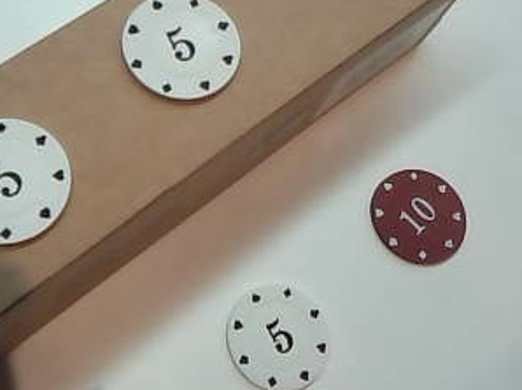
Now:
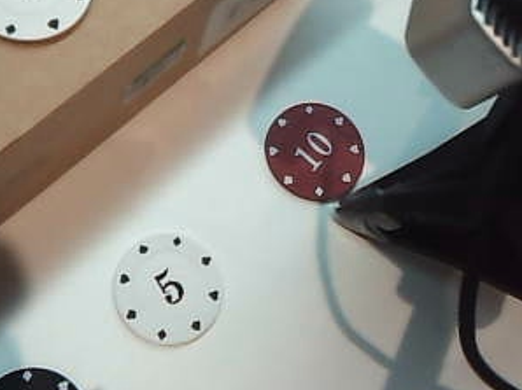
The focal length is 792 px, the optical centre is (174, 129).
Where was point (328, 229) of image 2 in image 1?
[429, 293]
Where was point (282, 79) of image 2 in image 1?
[390, 146]
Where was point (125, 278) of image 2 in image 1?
[238, 325]
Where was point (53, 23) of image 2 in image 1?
[204, 85]
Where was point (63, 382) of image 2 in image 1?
out of view
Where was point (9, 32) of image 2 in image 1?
[165, 90]
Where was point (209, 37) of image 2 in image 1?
[327, 103]
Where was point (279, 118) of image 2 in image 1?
[385, 182]
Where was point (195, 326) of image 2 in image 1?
[303, 376]
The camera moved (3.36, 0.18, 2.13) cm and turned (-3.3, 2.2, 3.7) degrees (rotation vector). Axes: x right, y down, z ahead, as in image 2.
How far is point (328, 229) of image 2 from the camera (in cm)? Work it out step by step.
In image 1: (429, 293)
Lens distortion: small
With the camera's turn undone = (429, 293) rotated by (3.3, -2.2, -3.7) degrees = (402, 229)
Shift in x = 402 - 328 = 74 px
Pixels from centre = 402 - 174 = 228 px
Depth = (focal length * move right - pixels from centre * move ahead) / shift = (792 * 3.36 - 228 * 2.13) / 74 = (2661.12 - 485.64) / 74 = 2175.48 / 74 = 29.4 cm
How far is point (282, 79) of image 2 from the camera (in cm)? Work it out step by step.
In image 1: (390, 146)
Lens distortion: small
With the camera's turn undone = (390, 146) rotated by (3.3, -2.2, -3.7) degrees = (357, 88)
Shift in x = 357 - 282 = 75 px
Pixels from centre = 357 - 174 = 183 px
Depth = (focal length * move right - pixels from centre * move ahead) / shift = (792 * 3.36 - 183 * 2.13) / 75 = (2661.12 - 389.79) / 75 = 2271.33 / 75 = 30.3 cm
